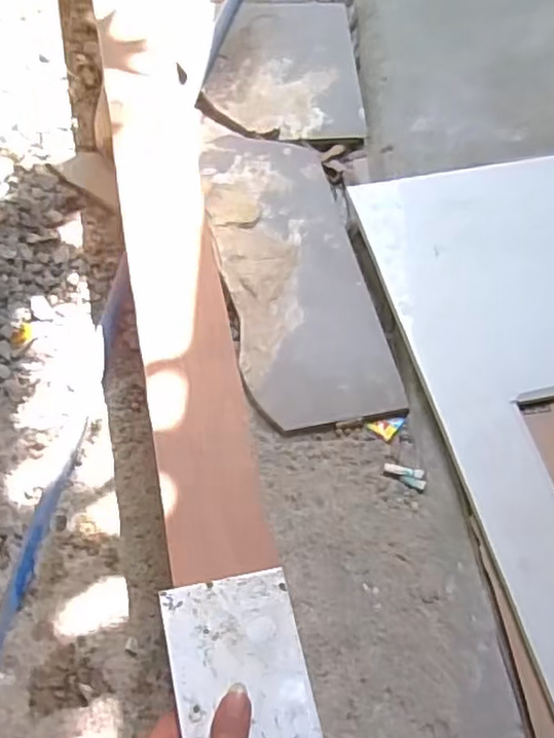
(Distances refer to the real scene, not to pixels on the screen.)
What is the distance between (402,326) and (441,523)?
0.770ft

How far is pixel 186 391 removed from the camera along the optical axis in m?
0.636

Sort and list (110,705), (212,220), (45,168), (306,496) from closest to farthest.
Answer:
(110,705)
(306,496)
(212,220)
(45,168)

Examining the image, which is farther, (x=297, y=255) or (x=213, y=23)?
(x=213, y=23)

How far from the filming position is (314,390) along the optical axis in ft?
2.607

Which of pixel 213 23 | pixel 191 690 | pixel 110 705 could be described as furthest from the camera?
pixel 213 23

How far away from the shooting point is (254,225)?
916 millimetres

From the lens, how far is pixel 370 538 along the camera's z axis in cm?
69.0

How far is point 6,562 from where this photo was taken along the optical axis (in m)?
0.679

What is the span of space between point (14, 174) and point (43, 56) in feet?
0.951

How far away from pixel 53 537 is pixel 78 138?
0.615 metres

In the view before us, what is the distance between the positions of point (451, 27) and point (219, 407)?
815mm

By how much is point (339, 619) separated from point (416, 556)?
0.331 ft

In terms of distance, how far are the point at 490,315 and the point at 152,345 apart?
38.7 centimetres

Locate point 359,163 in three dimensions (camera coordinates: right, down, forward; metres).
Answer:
(0.120, -0.291, 1.033)

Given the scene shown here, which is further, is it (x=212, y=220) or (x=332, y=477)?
(x=212, y=220)

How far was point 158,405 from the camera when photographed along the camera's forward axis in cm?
62.3

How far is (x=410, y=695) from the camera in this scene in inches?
23.92

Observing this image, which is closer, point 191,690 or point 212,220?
point 191,690

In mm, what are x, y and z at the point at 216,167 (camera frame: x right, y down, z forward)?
(-82, -270, 973)

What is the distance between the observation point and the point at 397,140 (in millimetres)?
1011

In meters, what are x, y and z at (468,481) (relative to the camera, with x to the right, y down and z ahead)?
(0.196, 0.117, 0.702)

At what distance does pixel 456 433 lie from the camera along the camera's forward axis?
0.729m
